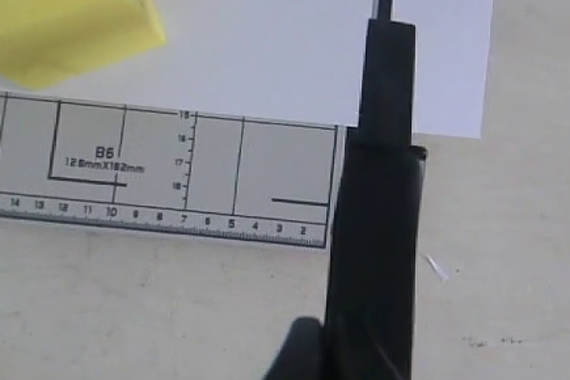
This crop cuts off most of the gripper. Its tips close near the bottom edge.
Give me the in-plane correction for aiming the gripper at the yellow cube. I need it in centimeters. Format: JSON Positive means right and up.
Answer: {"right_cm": -9.3, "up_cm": 5.6}
if the hand moves 7 cm straight ahead, does it still fall short of the grey cutter board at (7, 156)
Format: JSON
Answer: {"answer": true}
How far away along the pointing direction is the yellow cube from the gripper fingertips in centimeters? Format: JSON
Answer: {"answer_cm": 12.3}
